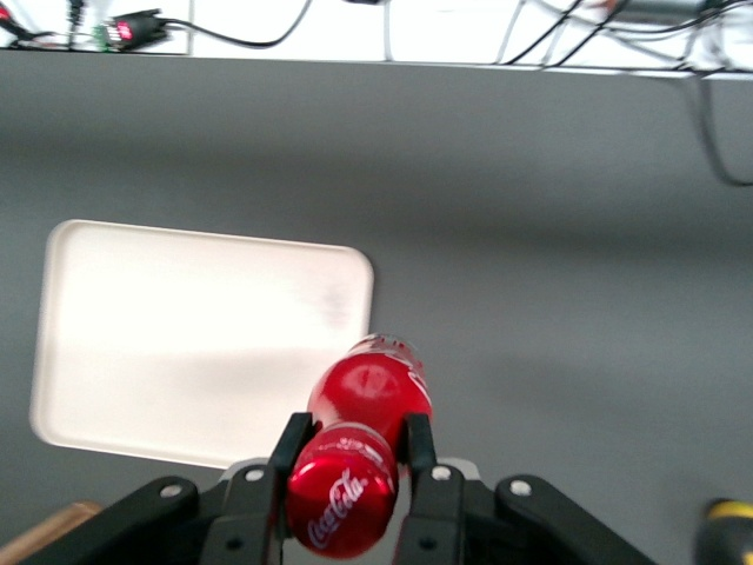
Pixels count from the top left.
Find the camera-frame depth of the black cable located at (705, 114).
0.486 m
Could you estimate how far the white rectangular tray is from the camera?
0.520 m
